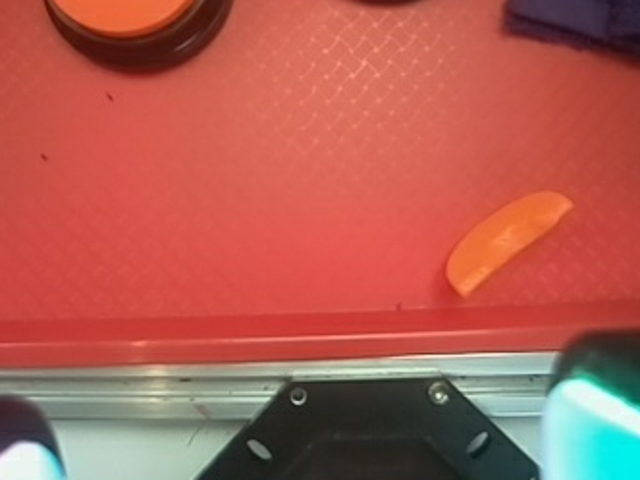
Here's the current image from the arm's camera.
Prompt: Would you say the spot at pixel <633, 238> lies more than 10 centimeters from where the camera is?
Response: Yep.

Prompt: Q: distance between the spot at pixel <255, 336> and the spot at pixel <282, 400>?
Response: 3.0 centimeters.

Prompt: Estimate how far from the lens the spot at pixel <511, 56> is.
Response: 29.1 centimeters.

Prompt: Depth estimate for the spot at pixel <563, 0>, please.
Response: 28.1 centimeters.

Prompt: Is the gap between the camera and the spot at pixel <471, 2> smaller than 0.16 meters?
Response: Nope.

